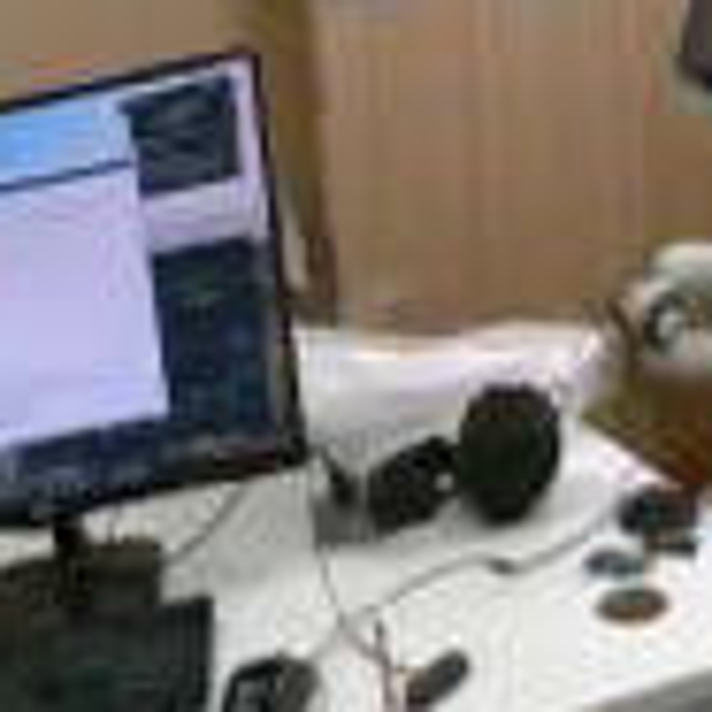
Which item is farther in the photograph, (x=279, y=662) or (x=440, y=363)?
(x=440, y=363)

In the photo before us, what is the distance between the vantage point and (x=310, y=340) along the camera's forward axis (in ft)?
3.82

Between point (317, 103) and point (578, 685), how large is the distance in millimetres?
1943

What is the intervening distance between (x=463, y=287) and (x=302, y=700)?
6.314 feet

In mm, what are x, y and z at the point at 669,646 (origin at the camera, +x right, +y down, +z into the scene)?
(247, 174, 846)

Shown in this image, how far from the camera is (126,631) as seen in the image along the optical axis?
37.99 inches

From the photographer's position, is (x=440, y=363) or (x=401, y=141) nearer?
(x=440, y=363)

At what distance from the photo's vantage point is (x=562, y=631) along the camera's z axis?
89.2 centimetres

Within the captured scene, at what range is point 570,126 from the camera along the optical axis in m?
2.76

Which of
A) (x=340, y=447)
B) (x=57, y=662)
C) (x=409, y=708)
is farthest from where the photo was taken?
(x=340, y=447)

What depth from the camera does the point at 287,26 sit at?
274.2 cm

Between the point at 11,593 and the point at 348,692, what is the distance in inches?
16.57

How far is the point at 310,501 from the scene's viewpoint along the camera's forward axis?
1.23m

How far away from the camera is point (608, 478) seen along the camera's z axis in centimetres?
114.7

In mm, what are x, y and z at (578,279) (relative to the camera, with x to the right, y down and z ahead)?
(577, -151, 2798)

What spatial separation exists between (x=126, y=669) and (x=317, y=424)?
0.31 metres

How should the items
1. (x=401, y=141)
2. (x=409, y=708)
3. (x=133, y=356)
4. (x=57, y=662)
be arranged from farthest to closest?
(x=401, y=141)
(x=133, y=356)
(x=57, y=662)
(x=409, y=708)

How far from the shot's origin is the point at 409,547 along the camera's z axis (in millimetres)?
1071

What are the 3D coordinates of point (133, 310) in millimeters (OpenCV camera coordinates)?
(-223, -35, 1040)

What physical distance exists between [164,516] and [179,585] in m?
0.17

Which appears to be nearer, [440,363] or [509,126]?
[440,363]

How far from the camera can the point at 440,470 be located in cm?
112.8

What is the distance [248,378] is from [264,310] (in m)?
0.05
